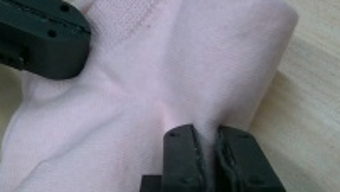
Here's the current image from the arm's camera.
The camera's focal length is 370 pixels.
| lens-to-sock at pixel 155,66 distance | 0.101 m |
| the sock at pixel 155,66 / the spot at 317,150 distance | 0.054 m |
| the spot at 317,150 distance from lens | 0.107 m |
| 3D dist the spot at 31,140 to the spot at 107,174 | 0.027 m |
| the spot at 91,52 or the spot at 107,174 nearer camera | The spot at 107,174 |
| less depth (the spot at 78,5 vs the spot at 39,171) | The spot at 39,171 |
